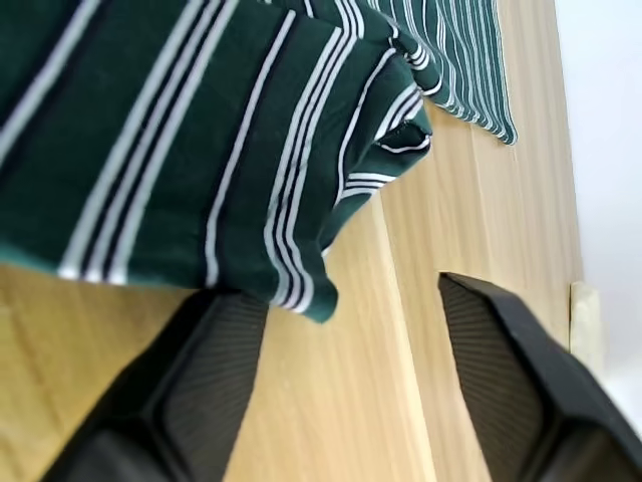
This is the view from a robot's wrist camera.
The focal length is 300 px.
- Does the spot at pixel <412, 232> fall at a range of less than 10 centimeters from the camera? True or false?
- false
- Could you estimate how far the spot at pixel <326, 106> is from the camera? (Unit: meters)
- 0.116 meters or so.
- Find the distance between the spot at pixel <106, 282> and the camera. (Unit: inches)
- Close to 3.0 inches.
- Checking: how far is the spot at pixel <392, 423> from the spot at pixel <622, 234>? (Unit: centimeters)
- About 63.1 centimeters apart.
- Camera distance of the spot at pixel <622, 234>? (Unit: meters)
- The spot at pixel <622, 234> sits about 0.537 meters away.
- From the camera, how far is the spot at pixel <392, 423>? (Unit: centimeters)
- Close to 16.3 centimeters.
